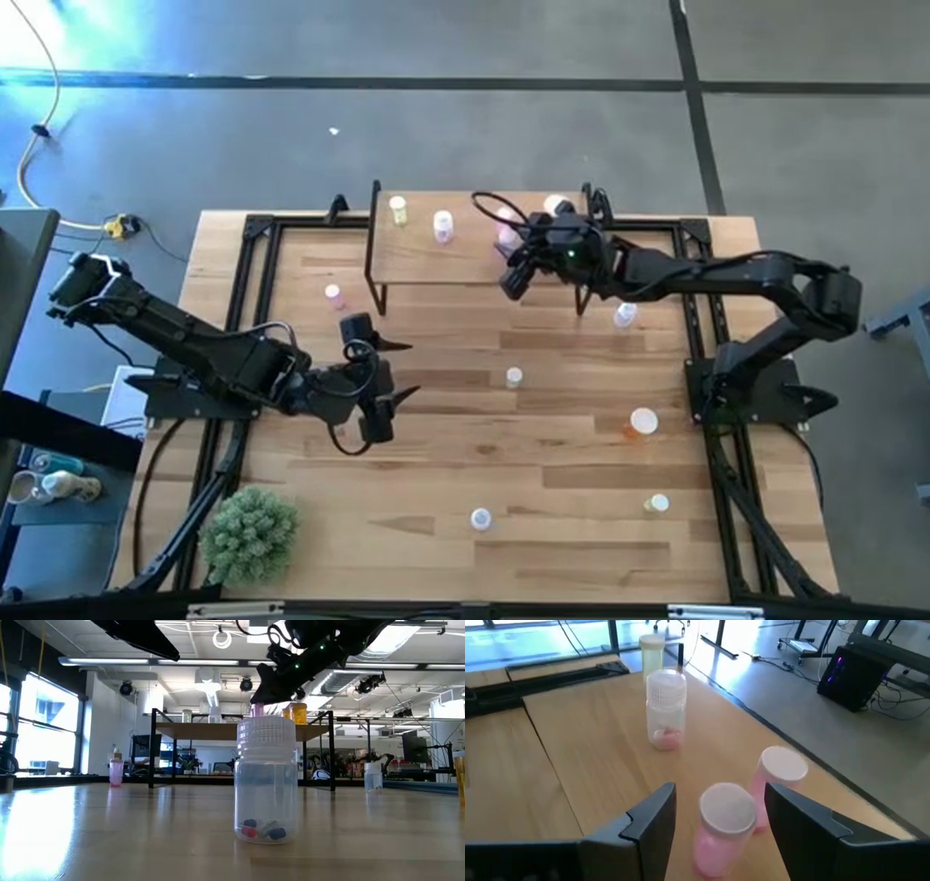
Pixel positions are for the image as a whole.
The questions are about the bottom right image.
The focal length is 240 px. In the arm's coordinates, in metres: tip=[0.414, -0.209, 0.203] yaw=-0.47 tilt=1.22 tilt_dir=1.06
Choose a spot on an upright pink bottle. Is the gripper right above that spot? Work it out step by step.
Upright pink bottle: at (725, 826)
Going straight down, the gripper lands at: (723, 795)
Offset right in the image ≈ 0.001 m
Offset up in the image ≈ -0.017 m
Image right, in the arm's axes = (cos(yaw), sin(yaw)) = (cos(-0.47), sin(-0.47)) = (0.892, -0.453)
Image up, in the arm's axes = (-sin(yaw), cos(yaw)) = (0.453, 0.892)
Move = offset right * image right + offset up * image up = 0.001 * (0.892, -0.453) + (-0.017) * (0.453, 0.892) = (-0.007, -0.016) m
Goal = tip + move = (0.414, -0.209) + (-0.007, -0.016) = (0.407, -0.225) m
Distance to move = sqrt((-0.007)^2 + (-0.016)^2) = 0.017 m
Lined up (within 0.02 m)? 0.017 < 0.02, so yes
